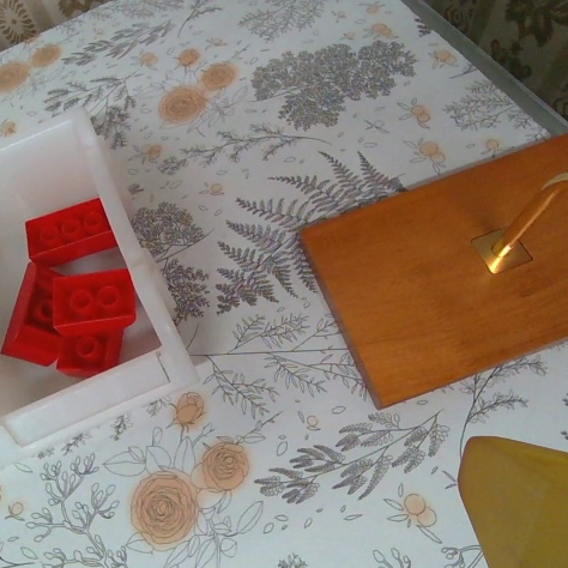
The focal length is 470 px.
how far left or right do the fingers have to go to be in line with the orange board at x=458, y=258 Right: 14.2 centimetres
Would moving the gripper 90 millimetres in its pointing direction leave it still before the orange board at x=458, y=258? Yes
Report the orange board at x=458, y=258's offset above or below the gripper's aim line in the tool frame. Down: 3.1 centimetres
